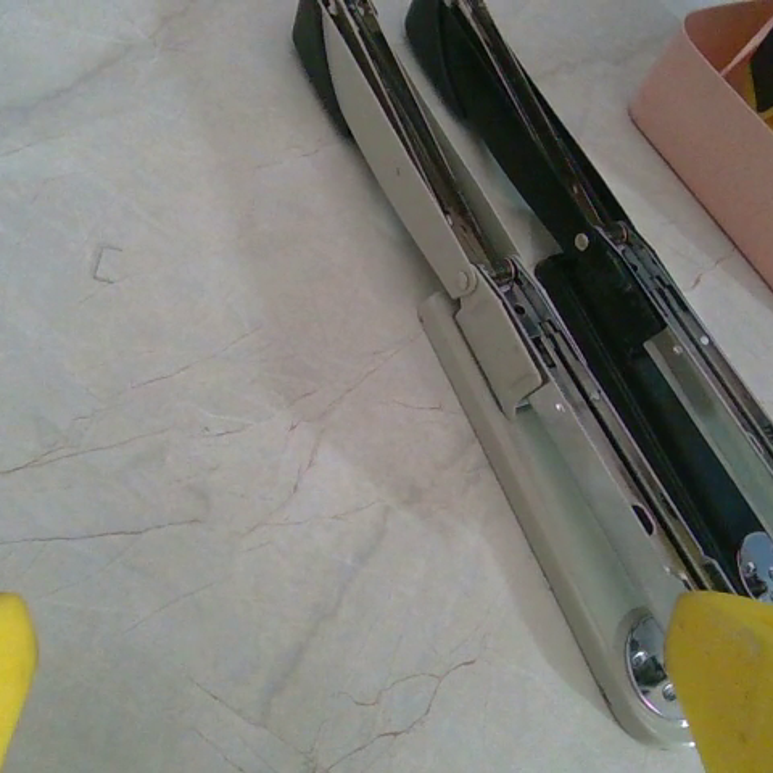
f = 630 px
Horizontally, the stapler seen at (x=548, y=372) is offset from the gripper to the right.
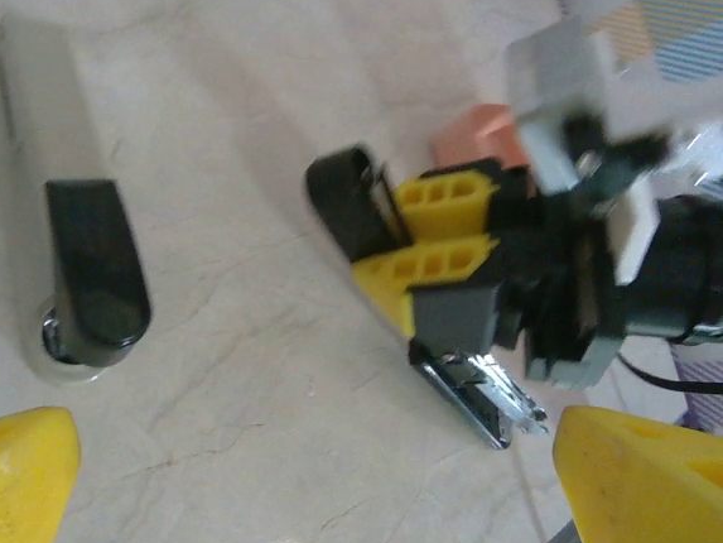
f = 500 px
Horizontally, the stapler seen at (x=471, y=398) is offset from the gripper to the right.
